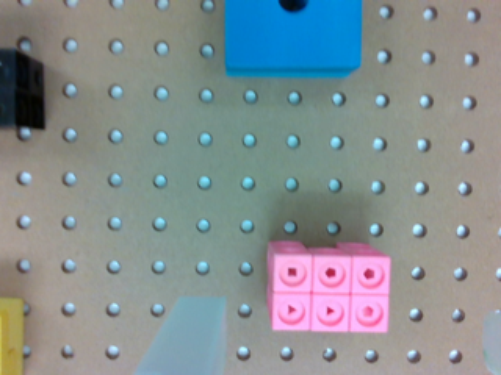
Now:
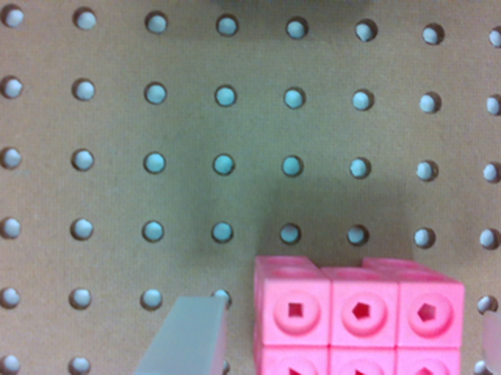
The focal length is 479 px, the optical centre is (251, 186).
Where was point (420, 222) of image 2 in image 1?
[373, 220]
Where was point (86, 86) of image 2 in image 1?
[162, 135]
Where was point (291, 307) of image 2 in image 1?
[290, 270]
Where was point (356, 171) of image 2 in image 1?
[332, 187]
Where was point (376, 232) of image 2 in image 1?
[345, 226]
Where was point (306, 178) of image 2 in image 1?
[300, 192]
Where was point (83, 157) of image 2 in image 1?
[160, 179]
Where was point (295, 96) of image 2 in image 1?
[293, 139]
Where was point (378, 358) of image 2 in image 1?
[340, 299]
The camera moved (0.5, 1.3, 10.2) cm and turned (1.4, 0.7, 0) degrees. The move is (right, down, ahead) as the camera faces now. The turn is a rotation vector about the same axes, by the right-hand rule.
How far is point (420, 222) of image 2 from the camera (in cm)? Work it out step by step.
In image 1: (373, 220)
Lens distortion: small
Corrected for the turn = (373, 220) rotated by (-1.4, -0.7, 0) degrees = (367, 232)
Disparity in x = 367 - 420 = -53 px
Pixels from centre = 367 - 251 = 116 px
Depth = (focal length * move right - pixels from centre * move ahead) / disparity = (479 * 0.5 - 116 * 10.2) / (-53) = (239.5 - 1183.2) / (-53) = -943.7 / (-53) = 17.8 cm
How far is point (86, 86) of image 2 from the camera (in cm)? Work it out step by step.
In image 1: (162, 135)
Lens distortion: small
Corrected for the turn = (162, 135) rotated by (-1.4, -0.7, 0) degrees = (156, 147)
Disparity in x = 156 - 86 = 70 px
Pixels from centre = 156 - 251 = -95 px
Depth = (focal length * move right - pixels from centre * move ahead) / disparity = (479 * 0.5 - (-95) * 10.2) / 70 = (239.5 - (-969)) / 70 = 1208.5 / 70 = 17.3 cm
